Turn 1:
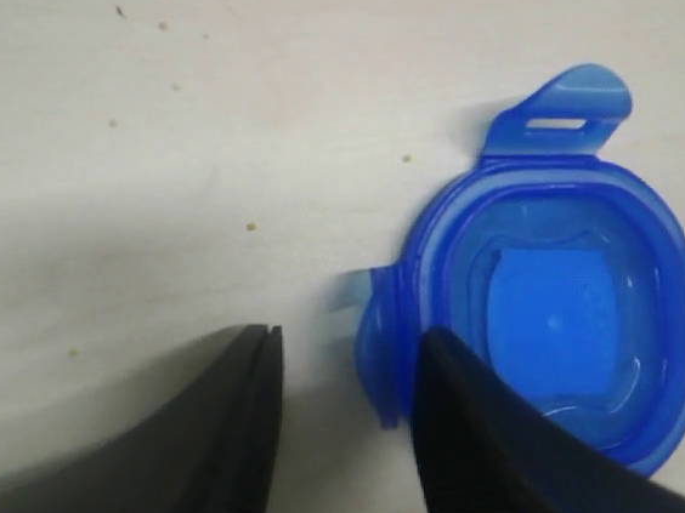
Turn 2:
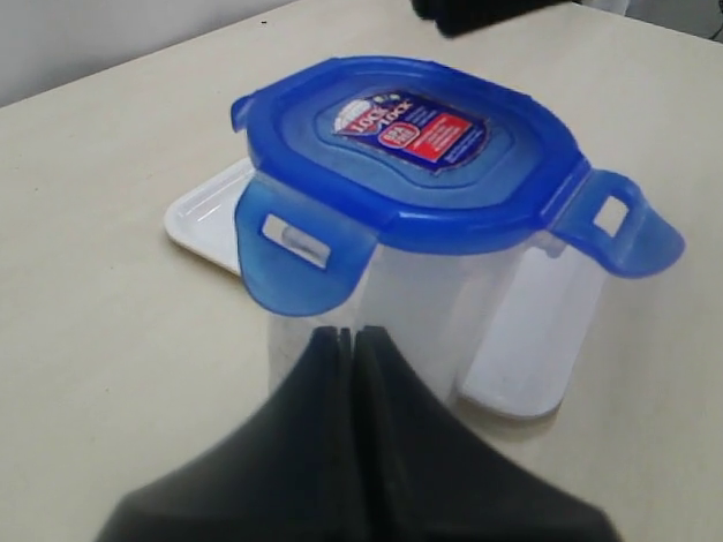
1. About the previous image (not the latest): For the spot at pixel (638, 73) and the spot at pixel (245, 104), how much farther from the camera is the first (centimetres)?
approx. 3.1 centimetres
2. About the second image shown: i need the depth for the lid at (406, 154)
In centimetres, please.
approx. 13.9 centimetres
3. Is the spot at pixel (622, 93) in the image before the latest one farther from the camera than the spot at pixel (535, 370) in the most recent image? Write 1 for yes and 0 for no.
0
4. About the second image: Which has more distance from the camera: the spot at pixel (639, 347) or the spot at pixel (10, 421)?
the spot at pixel (639, 347)
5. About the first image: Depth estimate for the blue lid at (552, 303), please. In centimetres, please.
approx. 14.2 centimetres
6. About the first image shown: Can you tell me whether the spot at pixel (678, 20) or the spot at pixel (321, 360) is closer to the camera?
the spot at pixel (321, 360)
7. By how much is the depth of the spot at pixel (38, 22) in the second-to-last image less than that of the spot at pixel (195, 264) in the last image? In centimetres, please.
22.1 centimetres
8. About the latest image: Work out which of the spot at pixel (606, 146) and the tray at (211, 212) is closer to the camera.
the tray at (211, 212)
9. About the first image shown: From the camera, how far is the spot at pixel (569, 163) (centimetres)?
approx. 14.4 centimetres
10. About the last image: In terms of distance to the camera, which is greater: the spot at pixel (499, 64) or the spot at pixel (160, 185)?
the spot at pixel (499, 64)
